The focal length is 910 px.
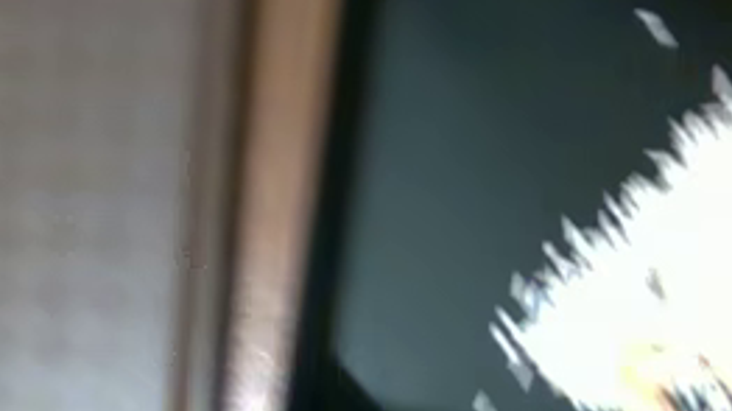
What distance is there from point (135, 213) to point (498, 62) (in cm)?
11.2

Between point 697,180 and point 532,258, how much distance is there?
46 millimetres

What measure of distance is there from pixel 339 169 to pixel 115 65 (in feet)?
0.239

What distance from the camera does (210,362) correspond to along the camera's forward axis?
0.266m

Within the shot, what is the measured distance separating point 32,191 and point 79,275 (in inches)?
1.17

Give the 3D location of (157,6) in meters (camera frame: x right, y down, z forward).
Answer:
(-0.061, -0.058, 0.261)

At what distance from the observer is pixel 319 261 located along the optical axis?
10.38 inches

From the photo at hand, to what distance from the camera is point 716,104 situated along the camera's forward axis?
25.8 cm

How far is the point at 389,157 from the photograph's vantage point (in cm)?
26.3

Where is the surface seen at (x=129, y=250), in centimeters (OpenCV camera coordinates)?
(-7.1, 1.3, 26.5)

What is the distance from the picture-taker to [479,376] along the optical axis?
0.264 m

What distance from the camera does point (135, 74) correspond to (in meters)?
0.262

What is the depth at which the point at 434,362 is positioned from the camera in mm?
265

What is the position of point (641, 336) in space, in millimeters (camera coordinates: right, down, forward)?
(72, 36, 261)

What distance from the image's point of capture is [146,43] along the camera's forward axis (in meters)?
0.262

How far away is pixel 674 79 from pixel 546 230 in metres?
0.051

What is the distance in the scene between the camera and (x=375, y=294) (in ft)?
0.867

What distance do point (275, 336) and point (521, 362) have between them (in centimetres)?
6.9
